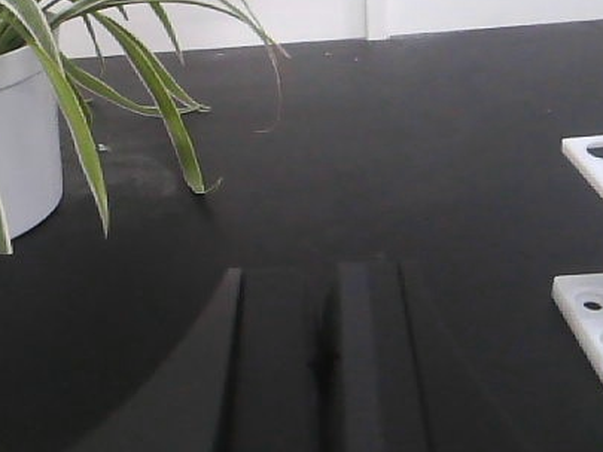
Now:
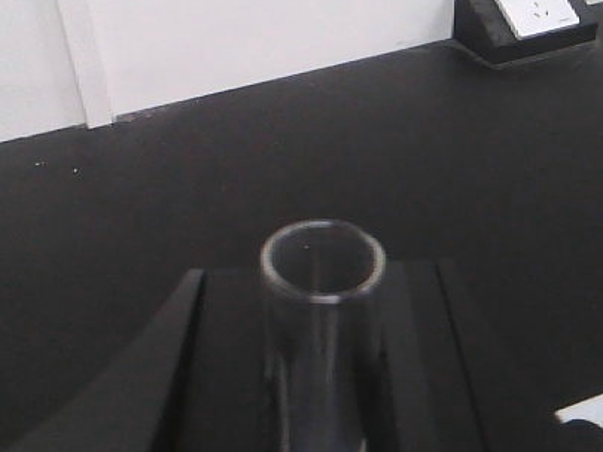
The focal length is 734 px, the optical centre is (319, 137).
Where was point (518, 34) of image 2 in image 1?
out of view
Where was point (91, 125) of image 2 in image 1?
[370, 39]
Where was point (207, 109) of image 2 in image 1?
[470, 36]
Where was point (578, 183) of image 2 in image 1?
out of view
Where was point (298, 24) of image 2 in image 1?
out of view
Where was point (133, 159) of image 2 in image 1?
[404, 58]
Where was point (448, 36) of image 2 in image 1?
out of view
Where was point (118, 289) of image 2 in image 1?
[392, 119]
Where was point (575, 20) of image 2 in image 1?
out of view
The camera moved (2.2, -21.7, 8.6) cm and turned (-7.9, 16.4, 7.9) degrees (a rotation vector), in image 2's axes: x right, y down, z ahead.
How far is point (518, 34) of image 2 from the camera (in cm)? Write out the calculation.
Match in image 1: out of view, so can't triangulate
Depth by eye: about 84.1 cm
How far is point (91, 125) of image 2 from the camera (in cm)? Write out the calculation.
Match in image 1: (370, 39)
Lens distortion: small
Corrected for the turn = (370, 39) rotated by (7.9, -16.4, -7.9) degrees = (134, -62)
Disparity in y = -62 - 125 = -187 px
Pixels from centre = -62 - 137 = -199 px
Depth = (focal length * move down - pixels from centre * move ahead) / disparity = (734 * (-21.7) - (-199) * 8.6) / (-187) = (-15927.8 - (-1711.4)) / (-187) = -14216.4 / (-187) = 76.0 cm
